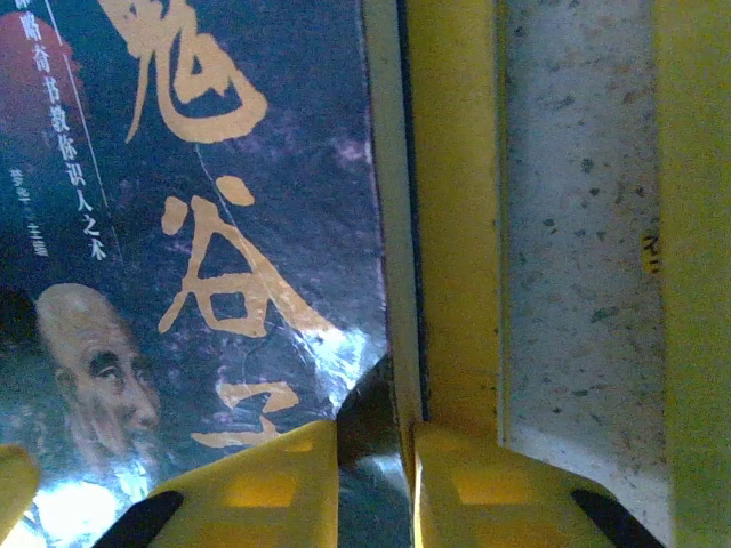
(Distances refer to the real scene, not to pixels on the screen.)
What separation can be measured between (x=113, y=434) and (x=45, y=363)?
27mm

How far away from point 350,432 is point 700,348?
0.06 metres

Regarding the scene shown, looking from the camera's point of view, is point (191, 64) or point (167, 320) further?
point (167, 320)

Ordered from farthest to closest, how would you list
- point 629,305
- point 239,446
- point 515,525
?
point 239,446 > point 629,305 > point 515,525

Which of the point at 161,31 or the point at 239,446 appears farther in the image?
the point at 239,446

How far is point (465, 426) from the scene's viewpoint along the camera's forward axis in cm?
9.3

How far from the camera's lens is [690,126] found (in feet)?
0.21

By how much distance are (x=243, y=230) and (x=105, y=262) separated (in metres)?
0.04

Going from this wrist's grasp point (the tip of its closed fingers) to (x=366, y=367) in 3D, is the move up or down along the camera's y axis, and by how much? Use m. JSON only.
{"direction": "up", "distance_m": 0.018}

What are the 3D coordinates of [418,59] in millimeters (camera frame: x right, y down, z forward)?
(9, -37, 74)

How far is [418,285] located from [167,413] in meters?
0.07

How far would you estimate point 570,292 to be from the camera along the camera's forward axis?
0.08 meters

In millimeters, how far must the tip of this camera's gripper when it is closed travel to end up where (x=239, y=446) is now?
33

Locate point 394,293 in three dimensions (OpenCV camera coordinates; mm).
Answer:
(5, 3, 80)

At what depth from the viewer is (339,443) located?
0.299 feet

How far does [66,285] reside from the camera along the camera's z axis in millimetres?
108

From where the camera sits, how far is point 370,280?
7.8 cm

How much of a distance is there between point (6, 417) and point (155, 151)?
108 millimetres

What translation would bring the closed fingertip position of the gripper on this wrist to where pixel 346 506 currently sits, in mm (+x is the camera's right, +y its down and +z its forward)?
(-6, 15, 3)

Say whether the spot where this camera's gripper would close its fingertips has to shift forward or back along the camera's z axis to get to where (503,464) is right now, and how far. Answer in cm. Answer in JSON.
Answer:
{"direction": "back", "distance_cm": 2.2}

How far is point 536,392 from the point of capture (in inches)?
3.71

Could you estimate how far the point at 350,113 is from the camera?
6.9cm

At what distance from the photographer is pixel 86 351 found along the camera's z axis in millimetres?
113

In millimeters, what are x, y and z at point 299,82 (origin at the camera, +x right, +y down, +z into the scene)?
(-11, -31, 71)

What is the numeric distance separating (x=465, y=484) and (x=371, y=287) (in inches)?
1.38

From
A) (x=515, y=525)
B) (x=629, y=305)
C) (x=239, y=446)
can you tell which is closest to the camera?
(x=515, y=525)
